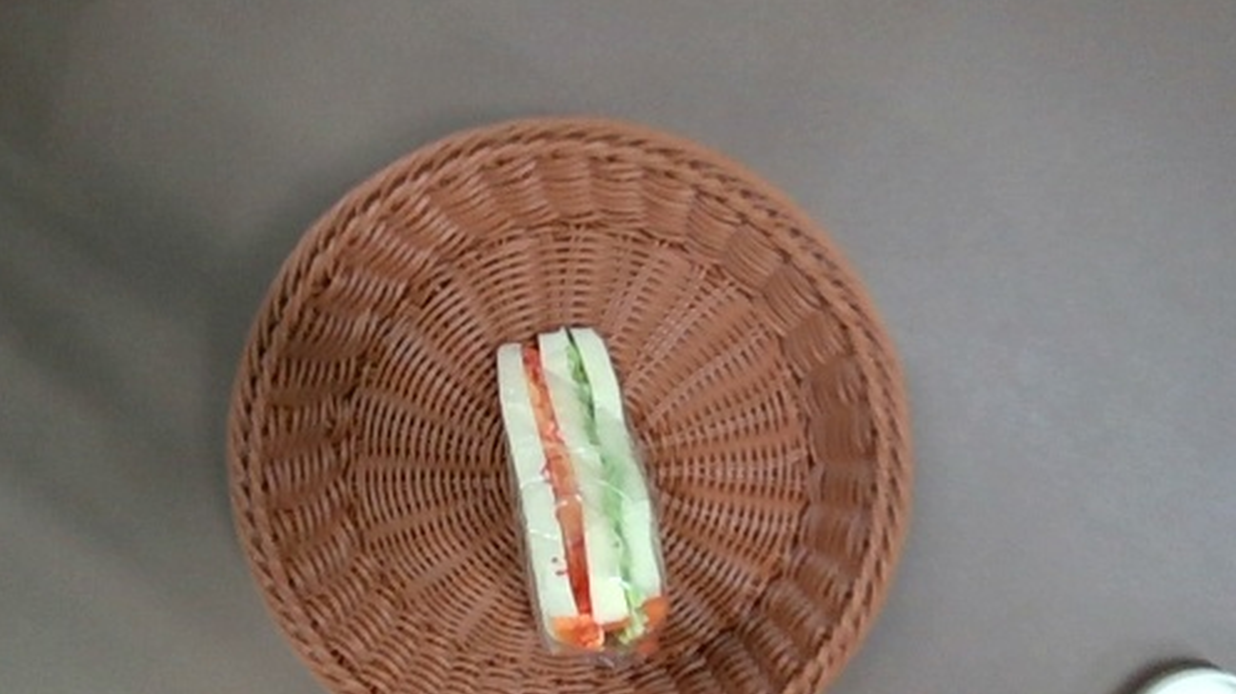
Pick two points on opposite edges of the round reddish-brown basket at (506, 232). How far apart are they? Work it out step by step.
Physical size ≈ 29.0 cm
Edges: (230, 456), (908, 456)
Apparent size = 908 − 230 = 678 px
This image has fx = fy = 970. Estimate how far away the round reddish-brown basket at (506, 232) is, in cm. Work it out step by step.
Distance from the camera = focal length × physical size / apparent size = 970 × 29.0 / 678 = 41.5 cm
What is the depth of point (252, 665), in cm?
49.6
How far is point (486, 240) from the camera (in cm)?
43.5
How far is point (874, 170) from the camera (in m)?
0.429
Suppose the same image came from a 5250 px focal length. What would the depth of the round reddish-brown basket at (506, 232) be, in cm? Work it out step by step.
Distance from the camera = focal length × physical size / apparent size = 5250 × 29.0 / 678 = 224.6 cm
